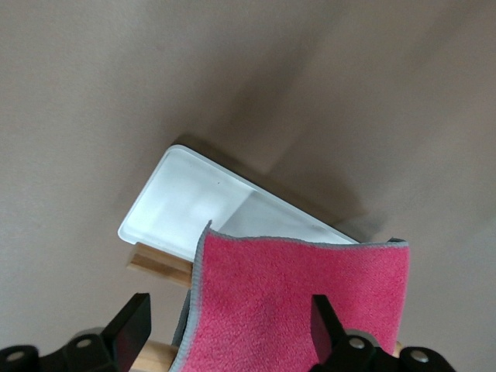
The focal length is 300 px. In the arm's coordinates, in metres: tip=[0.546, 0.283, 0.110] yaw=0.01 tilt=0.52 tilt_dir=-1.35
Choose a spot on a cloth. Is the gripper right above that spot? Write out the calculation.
Cloth: pixel (303, 298)
Where the gripper would land: (230, 294)
Error right in the image: about 0.047 m
Error up in the image: about -0.026 m
Image right, in the arm's axes = (cos(yaw), sin(yaw)) = (cos(0.01), sin(0.01)) = (1.000, 0.010)
Image up, in the arm's axes = (-sin(yaw), cos(yaw)) = (-0.010, 1.000)
Move = error right * image right + error up * image up = 0.047 * (1.000, 0.010) + (-0.026) * (-0.010, 1.000) = (0.047, -0.026) m
Target = tip + move = (0.546, 0.283) + (0.047, -0.026) = (0.593, 0.257) m
Length of the move = sqrt(0.047^2 + (-0.026)^2) = 0.054 m
Lined up (within 0.02 m)? 0.054 >= 0.02, so no
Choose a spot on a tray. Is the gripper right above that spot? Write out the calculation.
Tray: pixel (194, 204)
Where the gripper would land: (230, 294)
Error right in the image: about -0.025 m
Error up in the image: about -0.015 m, after correcting for the viewing angle (in raw pixels, the point is above the landing spot)
Image right, in the arm's axes = (cos(yaw), sin(yaw)) = (cos(0.01), sin(0.01)) = (1.000, 0.010)
Image up, in the arm's axes = (-sin(yaw), cos(yaw)) = (-0.010, 1.000)
Move = error right * image right + error up * image up = -0.025 * (1.000, 0.010) + (-0.015) * (-0.010, 1.000) = (-0.025, -0.015) m
Target = tip + move = (0.546, 0.283) + (-0.025, -0.015) = (0.521, 0.268) m
Length of the move = sqrt((-0.025)^2 + (-0.015)^2) = 0.029 m
Lined up (within 0.02 m)? 0.029 >= 0.02, so no
